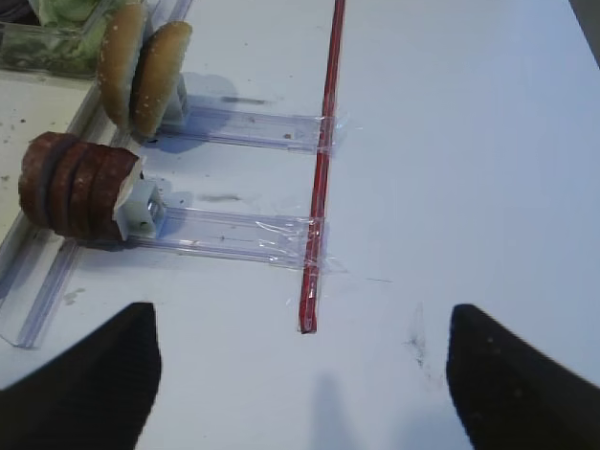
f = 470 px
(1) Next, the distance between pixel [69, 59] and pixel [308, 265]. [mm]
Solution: 245 mm
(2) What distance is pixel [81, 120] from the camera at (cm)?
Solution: 32.6 cm
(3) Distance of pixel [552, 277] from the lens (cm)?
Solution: 28.1 cm
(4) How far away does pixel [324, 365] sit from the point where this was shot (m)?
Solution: 0.247 m
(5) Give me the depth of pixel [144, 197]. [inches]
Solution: 10.1 in
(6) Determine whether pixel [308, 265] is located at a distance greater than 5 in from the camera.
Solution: yes
